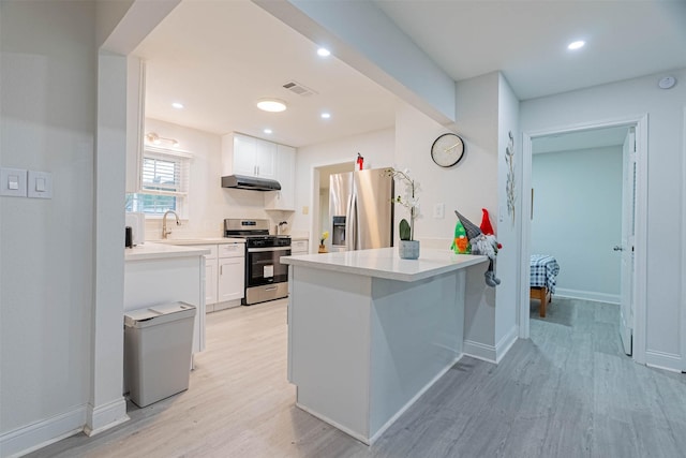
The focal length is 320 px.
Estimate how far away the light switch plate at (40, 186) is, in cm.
150.1
